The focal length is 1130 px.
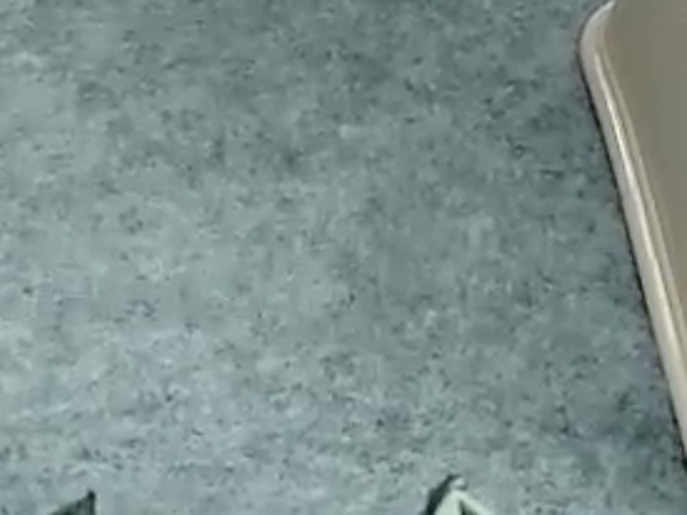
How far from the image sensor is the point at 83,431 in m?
0.22

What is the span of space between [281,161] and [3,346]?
2.96 inches

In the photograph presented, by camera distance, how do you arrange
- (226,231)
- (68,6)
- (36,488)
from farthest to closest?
(68,6) → (226,231) → (36,488)

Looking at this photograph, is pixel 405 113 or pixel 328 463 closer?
pixel 328 463

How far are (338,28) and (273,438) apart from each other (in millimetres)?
107

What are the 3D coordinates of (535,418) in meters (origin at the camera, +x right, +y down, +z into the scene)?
(0.038, 0.032, 0.231)

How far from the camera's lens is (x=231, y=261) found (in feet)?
0.80

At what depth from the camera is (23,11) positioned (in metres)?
0.27

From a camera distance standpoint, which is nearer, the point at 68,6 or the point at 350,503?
the point at 350,503

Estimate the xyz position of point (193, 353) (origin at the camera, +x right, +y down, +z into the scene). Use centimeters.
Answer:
(-3.1, 2.0, 23.1)

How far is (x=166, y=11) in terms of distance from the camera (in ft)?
0.91

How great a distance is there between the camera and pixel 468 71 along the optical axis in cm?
27.5

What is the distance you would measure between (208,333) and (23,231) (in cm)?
4.8

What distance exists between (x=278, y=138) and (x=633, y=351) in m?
0.09

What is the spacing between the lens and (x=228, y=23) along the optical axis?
0.28 m

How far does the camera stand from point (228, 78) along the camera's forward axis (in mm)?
268

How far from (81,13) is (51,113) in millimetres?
31

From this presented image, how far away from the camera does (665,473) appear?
0.23 meters

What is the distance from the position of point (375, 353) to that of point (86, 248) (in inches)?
2.61

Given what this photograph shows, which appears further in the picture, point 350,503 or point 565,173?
point 565,173

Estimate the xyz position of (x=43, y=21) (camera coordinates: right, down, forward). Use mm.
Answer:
(-73, -58, 273)

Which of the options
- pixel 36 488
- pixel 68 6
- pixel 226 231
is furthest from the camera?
pixel 68 6

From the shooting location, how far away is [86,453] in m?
0.22
